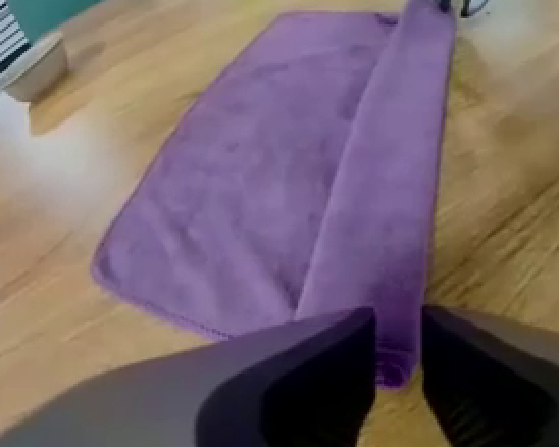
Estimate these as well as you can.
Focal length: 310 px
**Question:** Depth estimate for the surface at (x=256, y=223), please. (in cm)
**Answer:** About 16.8 centimeters

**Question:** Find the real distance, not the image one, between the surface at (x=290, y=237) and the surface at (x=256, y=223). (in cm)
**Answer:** About 2.2 centimeters

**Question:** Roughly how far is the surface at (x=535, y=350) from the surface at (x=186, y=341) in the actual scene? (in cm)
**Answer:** About 14.0 centimeters

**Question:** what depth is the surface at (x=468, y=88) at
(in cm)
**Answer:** About 16.6 centimeters

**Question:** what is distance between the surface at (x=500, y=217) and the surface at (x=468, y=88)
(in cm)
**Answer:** About 10.4 centimeters

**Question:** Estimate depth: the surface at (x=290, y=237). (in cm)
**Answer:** About 15.7 centimeters

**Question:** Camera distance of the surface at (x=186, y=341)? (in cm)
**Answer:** About 15.0 centimeters

